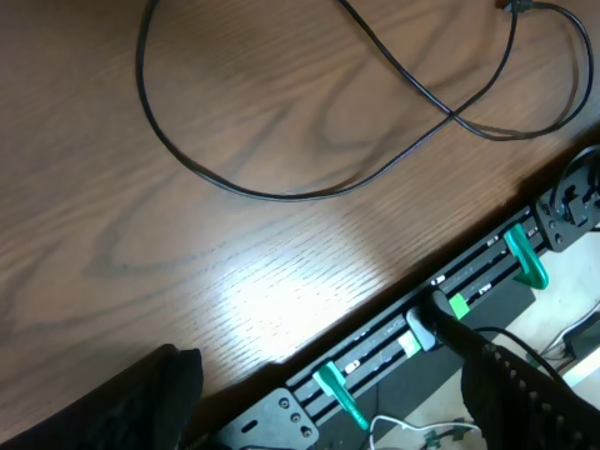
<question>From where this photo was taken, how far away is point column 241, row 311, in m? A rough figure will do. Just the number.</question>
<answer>0.37</answer>
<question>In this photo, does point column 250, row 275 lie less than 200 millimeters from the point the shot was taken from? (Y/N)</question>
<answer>N</answer>
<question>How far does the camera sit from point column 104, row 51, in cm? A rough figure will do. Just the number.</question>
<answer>32</answer>
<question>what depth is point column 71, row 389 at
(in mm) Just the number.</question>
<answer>350</answer>
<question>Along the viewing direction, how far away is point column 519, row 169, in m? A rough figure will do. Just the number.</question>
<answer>0.41</answer>
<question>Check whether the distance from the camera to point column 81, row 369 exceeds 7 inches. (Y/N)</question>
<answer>Y</answer>
